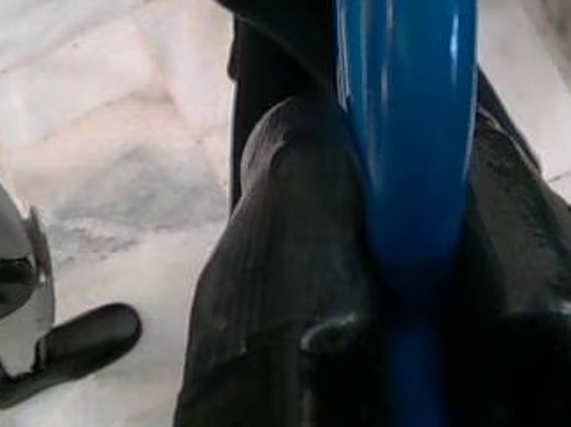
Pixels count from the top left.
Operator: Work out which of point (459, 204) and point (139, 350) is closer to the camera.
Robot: point (459, 204)
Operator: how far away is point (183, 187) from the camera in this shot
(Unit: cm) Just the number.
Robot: 96.6
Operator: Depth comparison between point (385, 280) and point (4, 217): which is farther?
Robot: point (4, 217)
